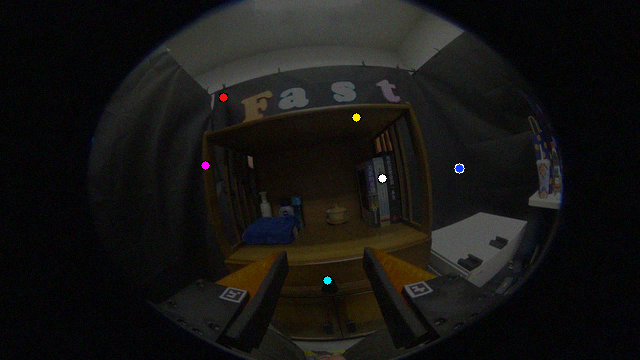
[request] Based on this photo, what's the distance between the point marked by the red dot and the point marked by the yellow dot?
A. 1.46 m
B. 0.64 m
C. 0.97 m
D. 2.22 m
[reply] A
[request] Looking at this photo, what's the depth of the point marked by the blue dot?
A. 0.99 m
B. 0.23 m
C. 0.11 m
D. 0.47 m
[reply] A
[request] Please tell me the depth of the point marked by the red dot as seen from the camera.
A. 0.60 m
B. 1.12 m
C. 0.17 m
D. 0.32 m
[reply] B
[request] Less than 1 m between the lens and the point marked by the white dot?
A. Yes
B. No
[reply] A
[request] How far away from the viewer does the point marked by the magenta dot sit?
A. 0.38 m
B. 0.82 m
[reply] A
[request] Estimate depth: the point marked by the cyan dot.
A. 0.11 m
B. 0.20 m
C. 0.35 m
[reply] C
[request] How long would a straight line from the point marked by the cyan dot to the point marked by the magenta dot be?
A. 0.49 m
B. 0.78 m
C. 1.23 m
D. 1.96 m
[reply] A
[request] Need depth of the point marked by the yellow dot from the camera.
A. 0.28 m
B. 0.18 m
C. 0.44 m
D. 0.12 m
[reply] C
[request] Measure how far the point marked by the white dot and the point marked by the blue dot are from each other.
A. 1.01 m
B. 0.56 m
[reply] A
